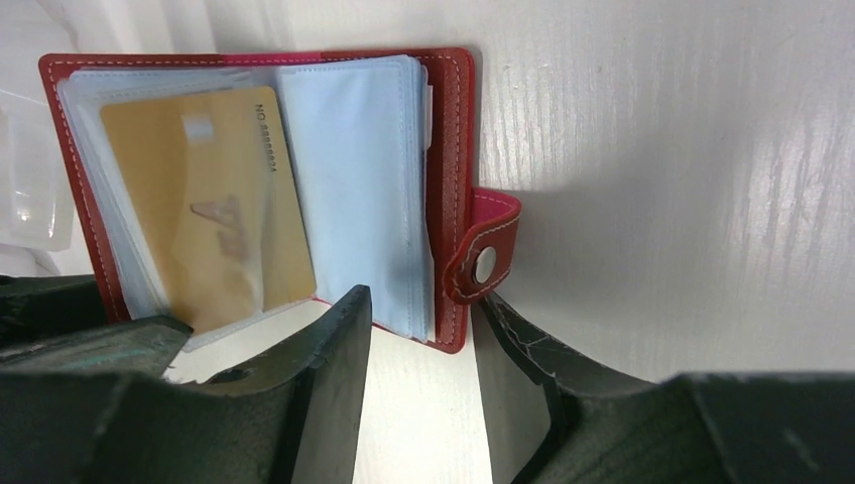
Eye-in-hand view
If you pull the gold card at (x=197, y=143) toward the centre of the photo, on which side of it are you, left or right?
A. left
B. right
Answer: B
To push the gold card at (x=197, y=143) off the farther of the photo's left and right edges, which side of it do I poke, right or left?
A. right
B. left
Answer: B
